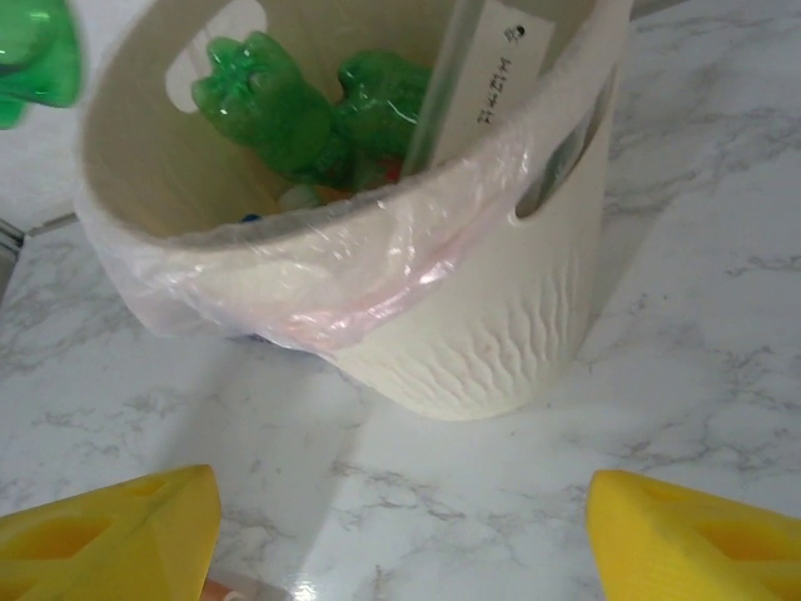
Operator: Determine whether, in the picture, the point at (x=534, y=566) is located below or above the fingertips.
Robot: below
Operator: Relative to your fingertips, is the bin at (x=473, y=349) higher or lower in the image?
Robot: higher
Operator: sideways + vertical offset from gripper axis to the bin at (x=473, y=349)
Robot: right 38 mm, down 63 mm
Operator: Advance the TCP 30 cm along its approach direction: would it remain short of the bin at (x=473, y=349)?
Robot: nope
